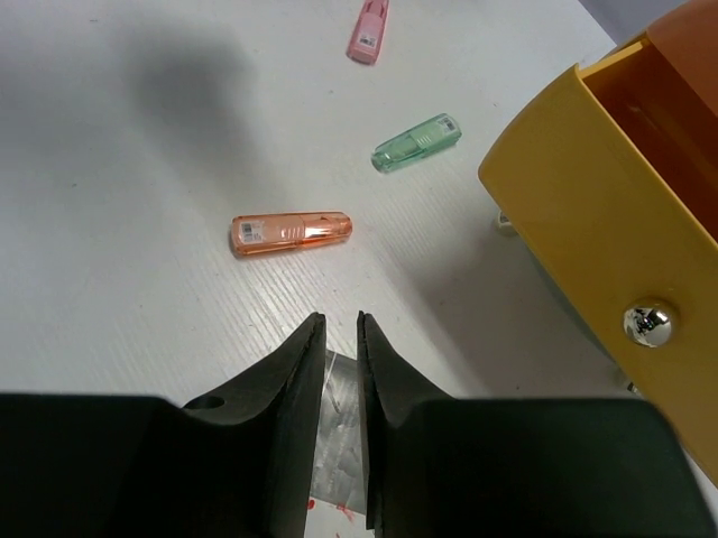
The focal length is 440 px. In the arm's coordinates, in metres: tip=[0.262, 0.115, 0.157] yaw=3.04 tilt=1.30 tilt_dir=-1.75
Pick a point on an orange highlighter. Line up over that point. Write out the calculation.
Orange highlighter: pixel (258, 234)
Where the gripper would land: (288, 386)
Offset right in the image ≈ -0.029 m
Offset up in the image ≈ 0.096 m
Image right, in the arm's axes = (cos(yaw), sin(yaw)) = (cos(3.04), sin(3.04)) = (-0.995, 0.101)
Image up, in the arm's axes = (-sin(yaw), cos(yaw)) = (-0.101, -0.995)
Move = offset right × image right + offset up × image up = -0.029 × (-0.995, 0.101) + 0.096 × (-0.101, -0.995) = (0.019, -0.098) m
Target = tip + move = (0.262, 0.115) + (0.019, -0.098) = (0.281, 0.017) m
Length of the move = √(0.019² + (-0.098)²) = 0.100 m
Lined up already (within 0.02 m)? 0.100 ≥ 0.02, so no
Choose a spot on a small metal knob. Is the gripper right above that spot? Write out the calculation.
Small metal knob: pixel (649, 322)
Where the gripper would land: (288, 386)
Offset right in the image ≈ 0.139 m
Offset up in the image ≈ 0.013 m
Image right, in the arm's axes = (cos(yaw), sin(yaw)) = (cos(3.04), sin(3.04)) = (-0.995, 0.101)
Image up, in the arm's axes = (-sin(yaw), cos(yaw)) = (-0.101, -0.995)
Move = offset right × image right + offset up × image up = 0.139 × (-0.995, 0.101) + 0.013 × (-0.101, -0.995) = (-0.140, 0.001) m
Target = tip + move = (0.262, 0.115) + (-0.140, 0.001) = (0.122, 0.116) m
Length of the move = √((-0.140)² + 0.001²) = 0.140 m
Lined up (within 0.02 m)? 0.140 ≥ 0.02, so no
